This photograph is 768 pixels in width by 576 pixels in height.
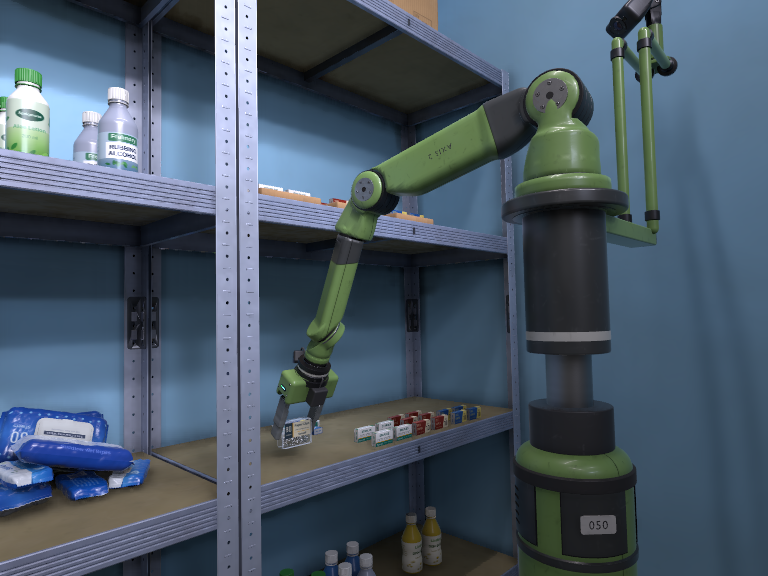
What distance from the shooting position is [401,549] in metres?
1.547

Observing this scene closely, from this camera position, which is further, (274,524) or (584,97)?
(274,524)

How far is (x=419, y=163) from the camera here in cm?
83.0

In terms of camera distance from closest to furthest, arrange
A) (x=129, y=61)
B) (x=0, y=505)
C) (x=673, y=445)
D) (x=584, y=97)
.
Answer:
(x=584, y=97) < (x=0, y=505) < (x=129, y=61) < (x=673, y=445)

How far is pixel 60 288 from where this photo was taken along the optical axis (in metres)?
1.020

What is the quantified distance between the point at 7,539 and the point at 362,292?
1.085 m

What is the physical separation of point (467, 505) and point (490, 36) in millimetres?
1472

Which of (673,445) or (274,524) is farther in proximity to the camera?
(274,524)

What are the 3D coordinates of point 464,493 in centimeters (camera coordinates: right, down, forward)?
(25.6, 65.3, 162.2)

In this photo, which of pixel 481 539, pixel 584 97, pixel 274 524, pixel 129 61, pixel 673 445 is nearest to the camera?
pixel 584 97

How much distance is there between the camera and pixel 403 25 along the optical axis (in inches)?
47.05

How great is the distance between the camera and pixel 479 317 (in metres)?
1.597

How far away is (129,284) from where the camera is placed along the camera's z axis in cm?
110.8

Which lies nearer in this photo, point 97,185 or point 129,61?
point 97,185

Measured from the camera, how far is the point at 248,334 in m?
0.857

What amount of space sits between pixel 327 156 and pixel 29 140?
917mm

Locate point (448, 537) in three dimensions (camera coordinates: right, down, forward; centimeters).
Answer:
(20.5, 79.3, 162.3)

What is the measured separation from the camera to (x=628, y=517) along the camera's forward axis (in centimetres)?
64.6

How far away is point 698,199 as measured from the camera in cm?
118.7

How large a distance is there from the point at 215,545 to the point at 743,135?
1.537 metres

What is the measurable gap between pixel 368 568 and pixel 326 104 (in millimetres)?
1267

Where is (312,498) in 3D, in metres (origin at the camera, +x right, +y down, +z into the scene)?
(-0.202, 0.593, 1.440)

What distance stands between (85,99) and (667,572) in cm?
169.2
